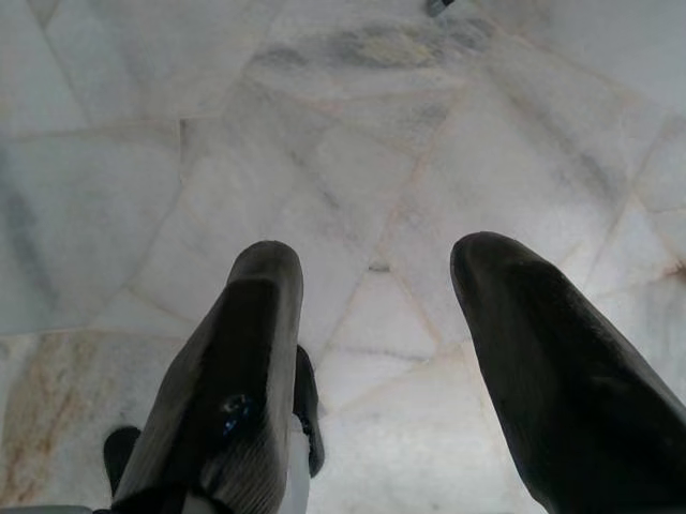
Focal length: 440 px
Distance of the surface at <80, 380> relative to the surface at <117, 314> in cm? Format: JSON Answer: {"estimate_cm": 11.3}
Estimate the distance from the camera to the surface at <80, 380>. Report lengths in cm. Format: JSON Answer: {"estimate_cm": 65.5}
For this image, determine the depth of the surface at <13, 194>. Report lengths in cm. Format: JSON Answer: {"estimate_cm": 68.7}
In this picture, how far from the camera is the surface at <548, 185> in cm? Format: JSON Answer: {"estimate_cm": 67.9}
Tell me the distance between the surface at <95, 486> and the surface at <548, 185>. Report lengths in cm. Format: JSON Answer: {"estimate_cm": 83.0}
